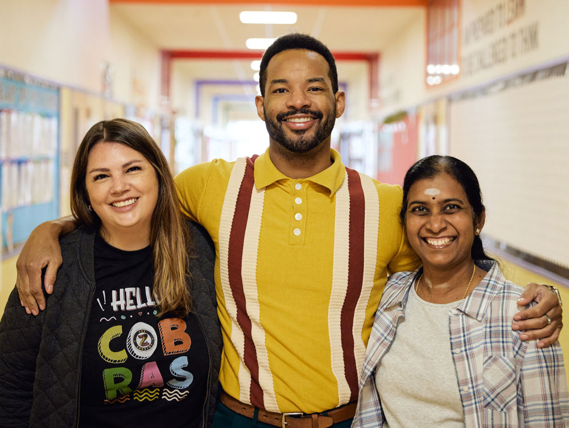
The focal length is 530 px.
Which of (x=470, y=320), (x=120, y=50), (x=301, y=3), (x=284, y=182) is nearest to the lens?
(x=470, y=320)

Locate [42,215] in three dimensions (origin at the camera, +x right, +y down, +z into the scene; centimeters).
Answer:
(-225, 1, 495)

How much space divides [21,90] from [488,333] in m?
4.19

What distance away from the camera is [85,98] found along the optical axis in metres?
6.10

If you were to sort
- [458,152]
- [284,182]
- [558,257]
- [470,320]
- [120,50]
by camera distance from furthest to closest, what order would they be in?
1. [120,50]
2. [458,152]
3. [558,257]
4. [284,182]
5. [470,320]

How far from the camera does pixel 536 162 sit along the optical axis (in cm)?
370

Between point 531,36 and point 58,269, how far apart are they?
3589mm

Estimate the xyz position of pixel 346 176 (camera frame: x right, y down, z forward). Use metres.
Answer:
(0.22, -0.14, 1.92)

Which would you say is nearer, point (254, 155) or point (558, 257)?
point (254, 155)

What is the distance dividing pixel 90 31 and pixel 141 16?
5.90ft

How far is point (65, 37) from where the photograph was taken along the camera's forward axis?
5598mm

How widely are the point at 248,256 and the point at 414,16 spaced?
702cm

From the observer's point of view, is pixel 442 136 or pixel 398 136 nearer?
pixel 442 136

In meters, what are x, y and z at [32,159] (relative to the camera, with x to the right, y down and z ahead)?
(-2.19, -0.48, 4.62)

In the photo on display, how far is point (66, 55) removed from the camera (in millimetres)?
5621

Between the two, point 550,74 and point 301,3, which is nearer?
point 550,74

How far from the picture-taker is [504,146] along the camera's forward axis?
4348mm

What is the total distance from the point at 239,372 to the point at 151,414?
311 millimetres

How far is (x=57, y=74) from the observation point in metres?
5.34

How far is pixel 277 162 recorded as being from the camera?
1.90 m

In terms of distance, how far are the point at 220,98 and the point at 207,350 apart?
681 inches

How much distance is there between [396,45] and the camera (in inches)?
354

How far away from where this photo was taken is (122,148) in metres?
1.76
